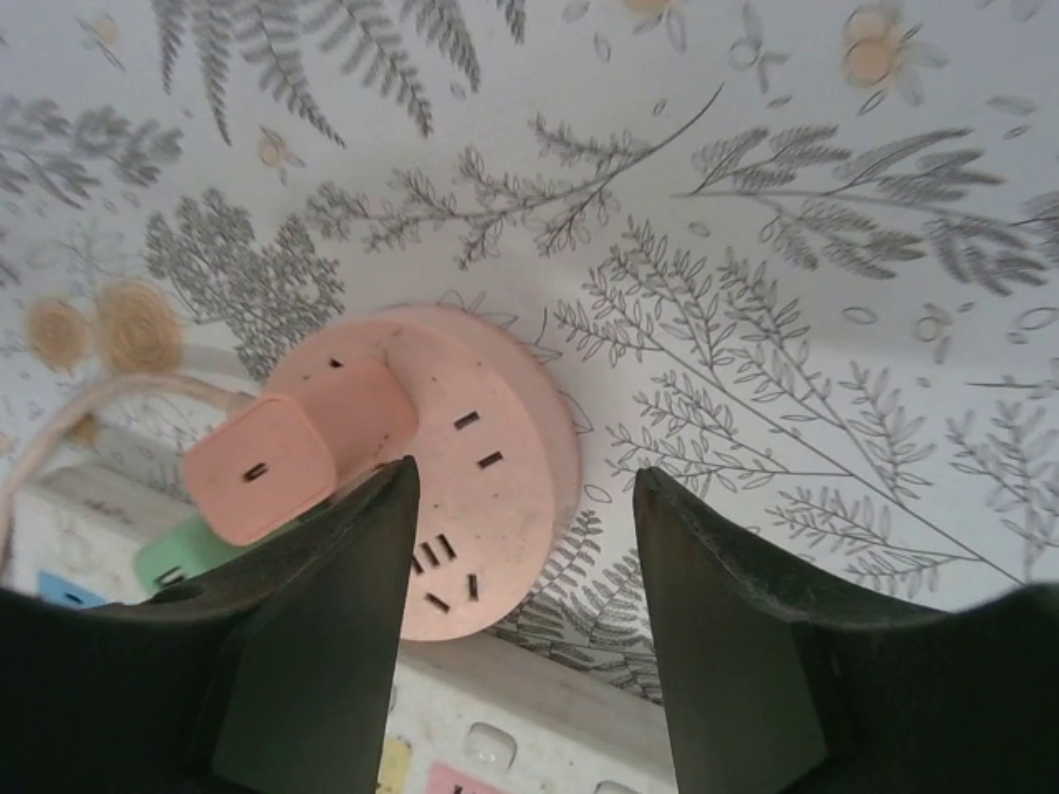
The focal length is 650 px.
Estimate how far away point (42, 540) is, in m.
0.241
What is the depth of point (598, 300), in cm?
18.9
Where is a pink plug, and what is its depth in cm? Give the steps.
Pixel: (310, 437)
Edges: (198, 504), (399, 385)
Size in pixels = √((399 − 198)² + (504 − 385)²) = 234 px
Physical size ≈ 5.7 cm
Depth = focal length × physical size / size in pixels = 650 × 5.7 / 234 = 15.8 cm
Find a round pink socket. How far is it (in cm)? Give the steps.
Pixel: (493, 445)
Edges: (371, 316), (525, 594)
Size in pixels = √((525 − 371)² + (594 − 316)²) = 318 px
Physical size ≈ 9.0 cm
Depth = focal length × physical size / size in pixels = 650 × 9.0 / 318 = 18.4 cm
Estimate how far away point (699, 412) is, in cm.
18.8
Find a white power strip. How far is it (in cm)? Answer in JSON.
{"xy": [490, 718], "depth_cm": 19.8}
